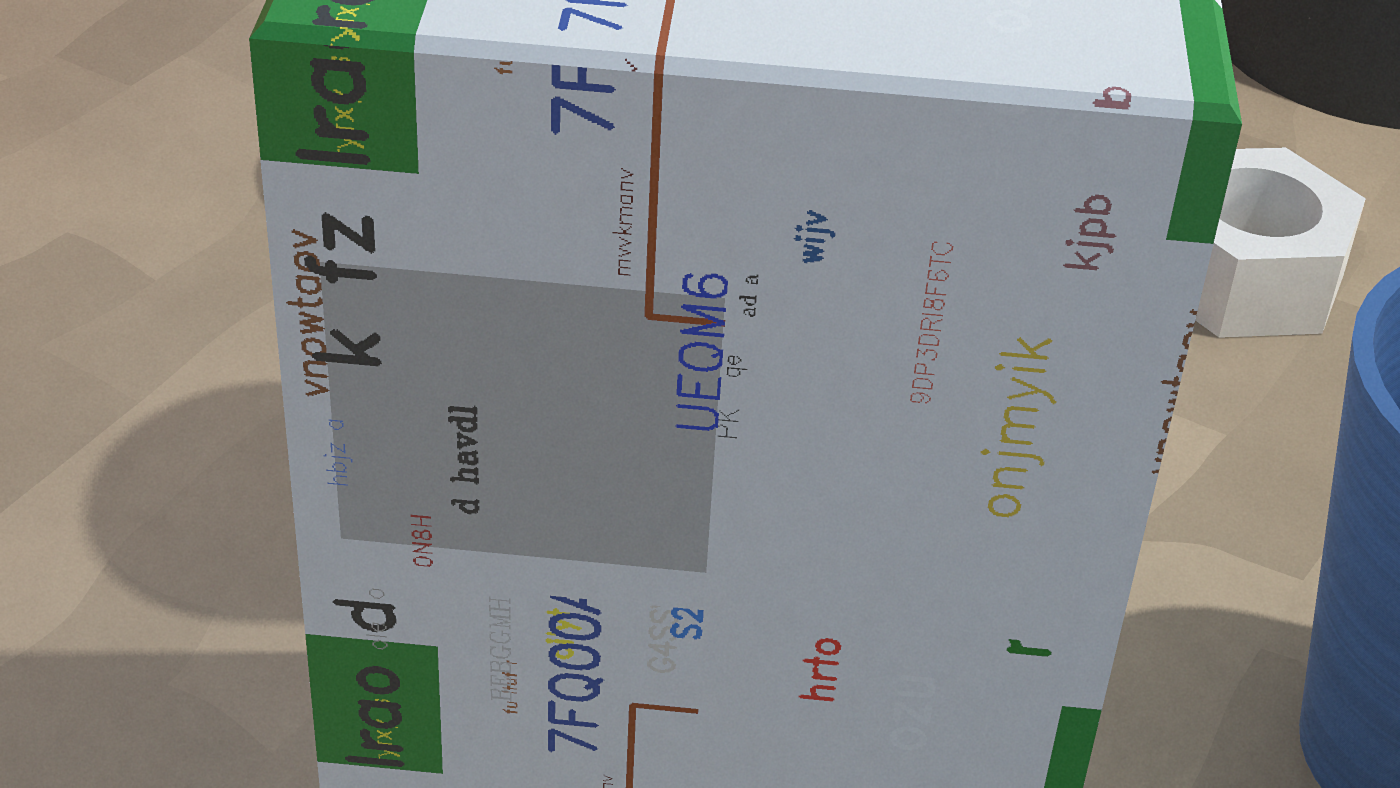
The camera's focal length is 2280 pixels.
From this vantage point, how far off is the nut seen at (1278, 268)?
Around 45.9 centimeters.
Assess if the spot at pixel (1305, 577) is at a larger distance from the camera than the spot at pixel (663, 464). Write 1 for yes and 0 for no.
1
Could you estimate how far the spot at pixel (1271, 172) is from the camera?
Around 48.2 centimeters.
Tell me the distance from the camera to the spot at pixel (1290, 197).
Around 48.3 centimeters.
Along the viewing direction, how far away is the spot at pixel (1306, 718)?
Around 38.1 centimeters.
From the camera's point of view, is the spot at pixel (1115, 335) more than 9 centimeters away? Write 1 for yes and 0 for no.
1
depth of the spot at pixel (97, 463)
Around 42.6 centimeters.
